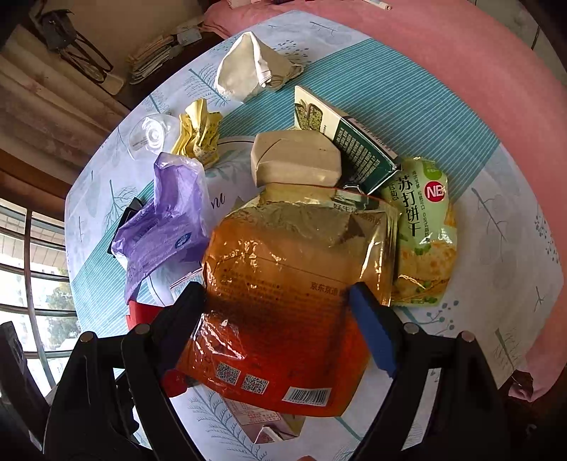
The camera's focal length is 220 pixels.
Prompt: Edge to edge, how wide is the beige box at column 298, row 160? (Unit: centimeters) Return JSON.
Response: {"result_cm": 6.0}

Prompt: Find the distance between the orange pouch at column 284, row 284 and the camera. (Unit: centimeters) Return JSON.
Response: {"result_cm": 10.7}

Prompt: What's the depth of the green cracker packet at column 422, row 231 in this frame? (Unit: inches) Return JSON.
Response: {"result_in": 5.3}

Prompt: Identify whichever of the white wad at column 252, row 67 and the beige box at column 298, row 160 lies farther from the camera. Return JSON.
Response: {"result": "white wad"}

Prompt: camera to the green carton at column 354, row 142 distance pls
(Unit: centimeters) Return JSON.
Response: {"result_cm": 12.9}

